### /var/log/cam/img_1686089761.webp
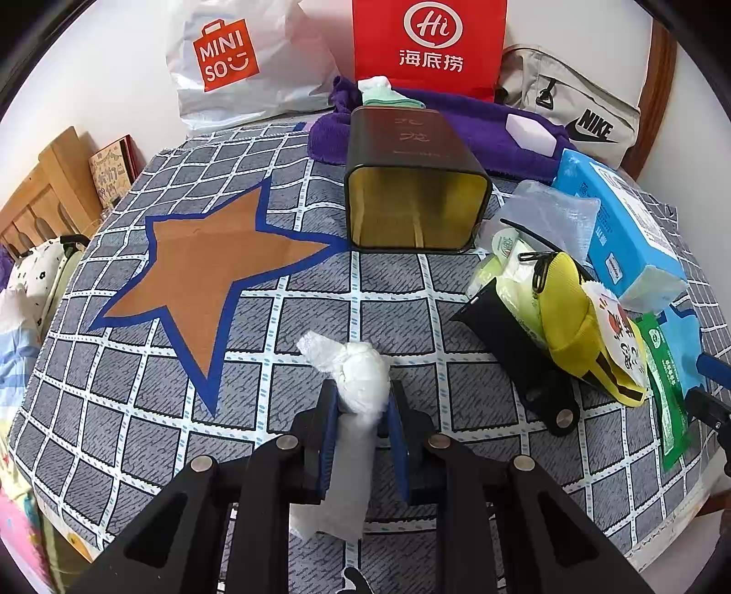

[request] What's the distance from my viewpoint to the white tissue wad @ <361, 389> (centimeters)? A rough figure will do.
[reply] 11 centimeters
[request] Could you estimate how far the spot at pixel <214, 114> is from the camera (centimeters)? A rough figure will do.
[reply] 29 centimeters
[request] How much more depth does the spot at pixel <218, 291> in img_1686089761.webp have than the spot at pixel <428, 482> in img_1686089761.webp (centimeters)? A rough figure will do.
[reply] 9 centimeters
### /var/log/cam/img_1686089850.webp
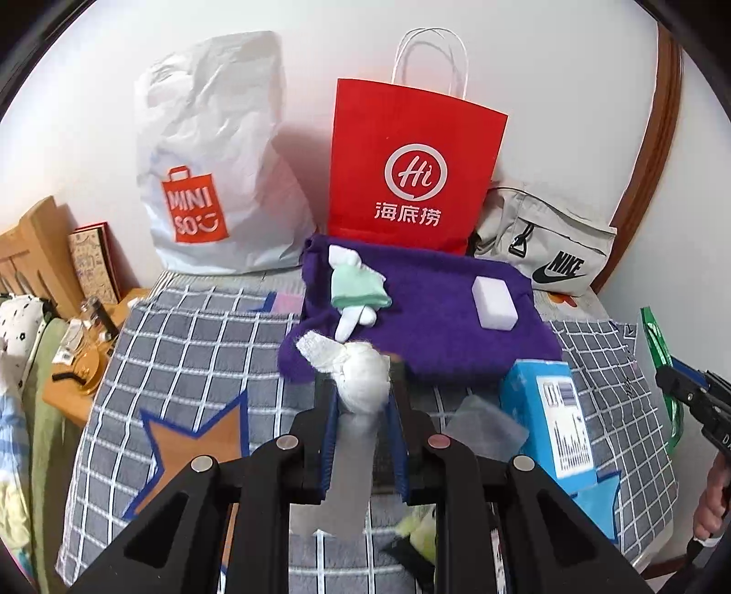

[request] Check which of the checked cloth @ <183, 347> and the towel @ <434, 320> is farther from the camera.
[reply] the towel
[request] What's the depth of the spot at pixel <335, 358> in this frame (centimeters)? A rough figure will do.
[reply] 12 centimeters
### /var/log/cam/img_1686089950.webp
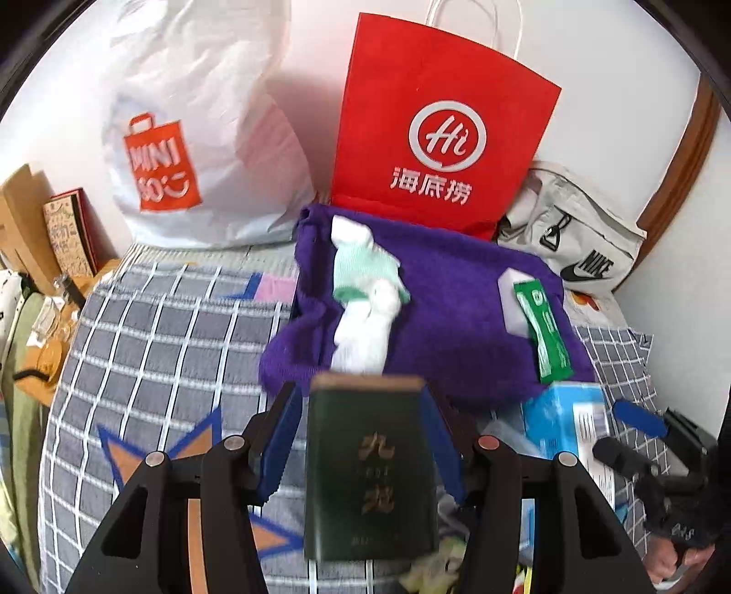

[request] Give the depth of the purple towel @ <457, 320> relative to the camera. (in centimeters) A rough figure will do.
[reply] 30 centimeters
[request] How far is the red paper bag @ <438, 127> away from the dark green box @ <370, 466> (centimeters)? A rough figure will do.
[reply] 30 centimeters
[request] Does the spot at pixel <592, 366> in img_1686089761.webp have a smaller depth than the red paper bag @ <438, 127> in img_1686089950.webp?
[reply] yes
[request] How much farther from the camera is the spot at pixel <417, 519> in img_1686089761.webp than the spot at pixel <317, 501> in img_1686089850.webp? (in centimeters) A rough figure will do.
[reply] 3 centimeters
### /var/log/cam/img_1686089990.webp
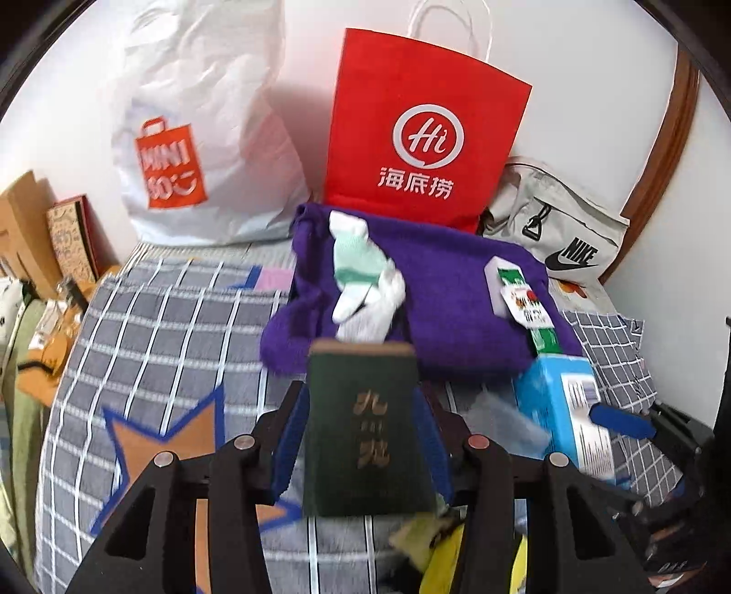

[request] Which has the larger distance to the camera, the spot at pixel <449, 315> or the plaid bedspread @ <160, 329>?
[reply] the spot at pixel <449, 315>
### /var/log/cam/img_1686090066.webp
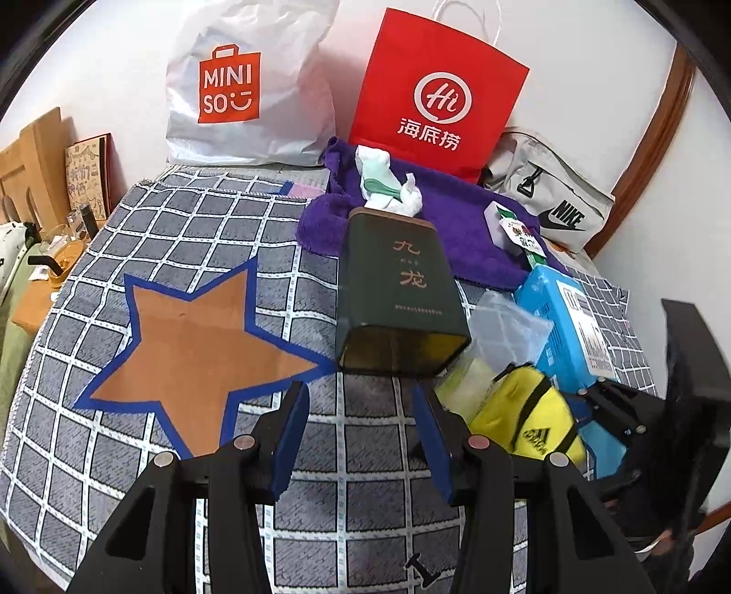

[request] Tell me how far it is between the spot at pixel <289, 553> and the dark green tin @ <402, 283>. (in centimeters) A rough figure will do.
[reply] 18 centimeters
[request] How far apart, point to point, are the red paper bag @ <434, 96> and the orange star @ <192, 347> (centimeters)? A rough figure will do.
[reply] 42 centimeters
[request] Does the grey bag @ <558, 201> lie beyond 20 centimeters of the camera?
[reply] yes
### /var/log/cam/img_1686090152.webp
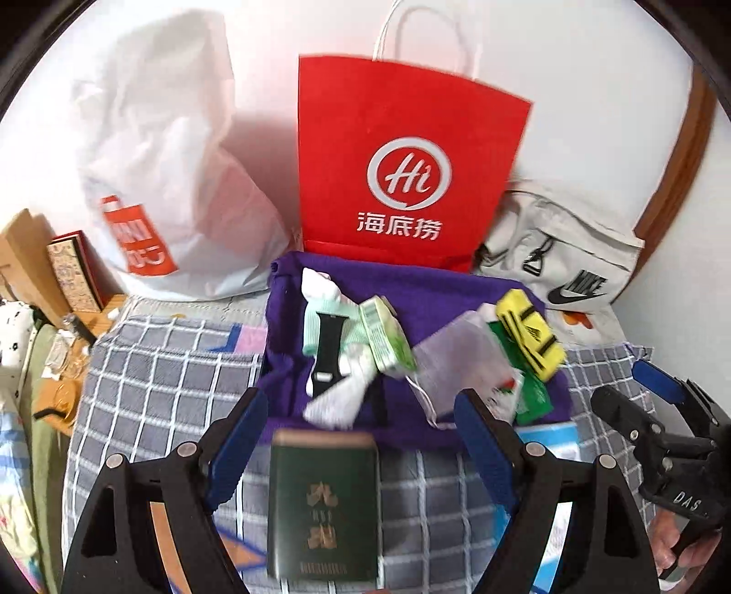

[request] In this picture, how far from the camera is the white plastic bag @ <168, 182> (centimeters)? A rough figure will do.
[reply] 17 centimeters
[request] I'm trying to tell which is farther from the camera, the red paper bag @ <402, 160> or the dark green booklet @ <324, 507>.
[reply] the red paper bag
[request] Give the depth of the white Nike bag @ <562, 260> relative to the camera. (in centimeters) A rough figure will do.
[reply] 32 centimeters
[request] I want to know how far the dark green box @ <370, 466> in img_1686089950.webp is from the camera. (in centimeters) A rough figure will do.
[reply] 14 centimeters
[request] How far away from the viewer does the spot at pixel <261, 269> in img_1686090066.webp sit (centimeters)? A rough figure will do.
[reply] 23 centimeters
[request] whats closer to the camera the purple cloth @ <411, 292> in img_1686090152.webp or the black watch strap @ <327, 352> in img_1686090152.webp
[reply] the black watch strap
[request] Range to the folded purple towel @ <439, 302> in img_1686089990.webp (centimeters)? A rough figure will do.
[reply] 32 centimeters
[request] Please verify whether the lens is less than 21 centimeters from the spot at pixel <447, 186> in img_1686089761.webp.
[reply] yes
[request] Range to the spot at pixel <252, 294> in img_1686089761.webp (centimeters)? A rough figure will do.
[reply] 15 centimeters
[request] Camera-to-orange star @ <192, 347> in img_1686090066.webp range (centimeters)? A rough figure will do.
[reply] 17 centimeters
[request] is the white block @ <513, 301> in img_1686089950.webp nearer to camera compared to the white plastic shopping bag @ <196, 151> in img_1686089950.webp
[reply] no
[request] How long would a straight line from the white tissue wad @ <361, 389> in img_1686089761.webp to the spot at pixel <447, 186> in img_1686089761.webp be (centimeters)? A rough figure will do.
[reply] 11 centimeters
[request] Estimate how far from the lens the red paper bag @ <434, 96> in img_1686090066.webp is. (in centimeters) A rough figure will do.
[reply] 30 centimeters
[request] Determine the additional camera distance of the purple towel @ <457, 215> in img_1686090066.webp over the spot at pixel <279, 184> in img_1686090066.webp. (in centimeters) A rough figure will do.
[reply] 7 centimeters
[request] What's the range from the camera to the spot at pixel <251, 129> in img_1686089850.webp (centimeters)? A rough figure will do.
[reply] 22 centimeters
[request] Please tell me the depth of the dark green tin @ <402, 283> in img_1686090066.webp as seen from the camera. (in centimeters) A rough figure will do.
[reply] 18 centimeters
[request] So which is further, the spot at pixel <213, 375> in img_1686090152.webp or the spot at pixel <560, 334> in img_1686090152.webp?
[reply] the spot at pixel <560, 334> in img_1686090152.webp
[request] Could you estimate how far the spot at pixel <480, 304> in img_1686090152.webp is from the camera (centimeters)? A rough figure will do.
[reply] 36 centimeters
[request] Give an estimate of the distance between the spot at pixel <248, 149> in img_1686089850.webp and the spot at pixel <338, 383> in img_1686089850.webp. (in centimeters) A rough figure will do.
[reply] 26 centimeters
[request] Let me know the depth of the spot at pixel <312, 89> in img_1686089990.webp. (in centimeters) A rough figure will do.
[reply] 30 centimeters
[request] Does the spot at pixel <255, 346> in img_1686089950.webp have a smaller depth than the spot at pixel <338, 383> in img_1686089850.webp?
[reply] no
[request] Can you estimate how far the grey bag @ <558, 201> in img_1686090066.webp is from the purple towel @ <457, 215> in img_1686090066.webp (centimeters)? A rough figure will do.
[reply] 23 centimeters
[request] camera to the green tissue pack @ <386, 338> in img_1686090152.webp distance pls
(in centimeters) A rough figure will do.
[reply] 25 centimeters
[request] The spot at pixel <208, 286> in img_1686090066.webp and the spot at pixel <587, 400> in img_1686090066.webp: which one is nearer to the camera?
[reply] the spot at pixel <587, 400> in img_1686090066.webp
